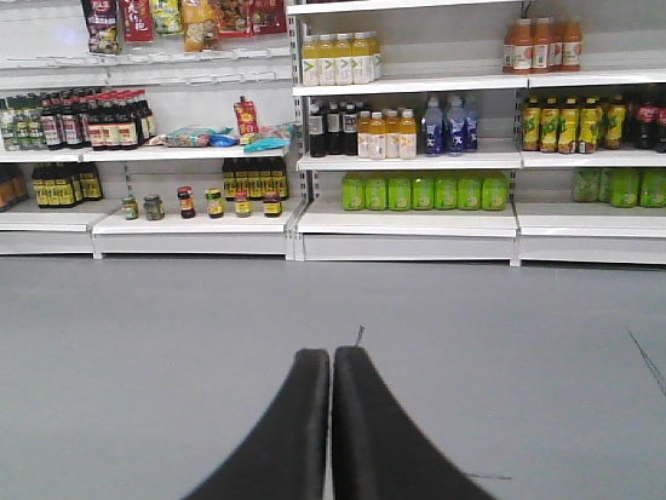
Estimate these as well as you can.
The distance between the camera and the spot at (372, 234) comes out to 240 centimetres.
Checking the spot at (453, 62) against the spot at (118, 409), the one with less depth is the spot at (118, 409).
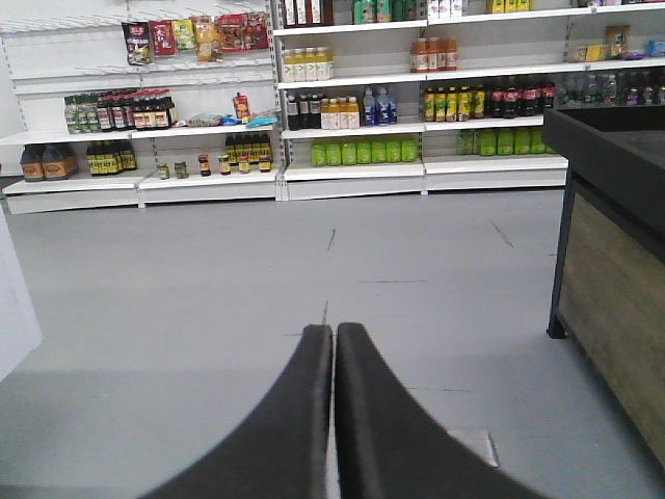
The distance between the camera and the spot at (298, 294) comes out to 210 centimetres.
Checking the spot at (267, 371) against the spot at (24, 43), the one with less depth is the spot at (267, 371).
